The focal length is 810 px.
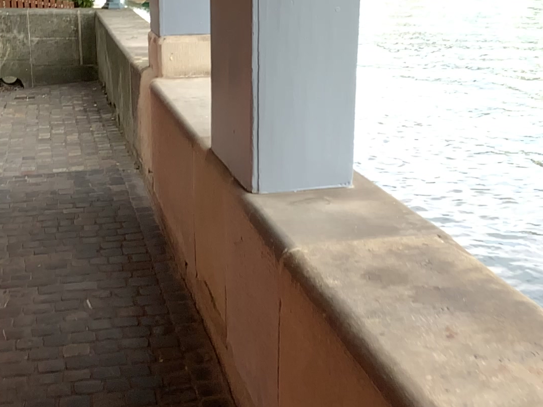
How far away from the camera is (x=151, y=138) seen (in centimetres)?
417

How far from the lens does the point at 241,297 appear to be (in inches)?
92.6

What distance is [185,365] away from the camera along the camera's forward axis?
282cm

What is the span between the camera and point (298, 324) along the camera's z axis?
1842 millimetres

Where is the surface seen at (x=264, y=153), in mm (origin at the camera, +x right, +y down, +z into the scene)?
(-20, -139, 2270)

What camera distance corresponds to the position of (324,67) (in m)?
2.27

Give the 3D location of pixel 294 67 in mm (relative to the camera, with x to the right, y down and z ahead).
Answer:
(63, -376, 2233)

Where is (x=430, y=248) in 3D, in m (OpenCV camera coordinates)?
(0.38, 0.11, 1.98)

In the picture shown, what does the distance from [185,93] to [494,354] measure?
2.29 metres

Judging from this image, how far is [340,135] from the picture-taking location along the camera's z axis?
7.77 feet

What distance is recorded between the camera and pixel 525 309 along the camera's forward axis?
168cm

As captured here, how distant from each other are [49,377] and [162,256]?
44.9 inches

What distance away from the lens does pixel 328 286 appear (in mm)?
1753

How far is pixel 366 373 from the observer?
146 centimetres
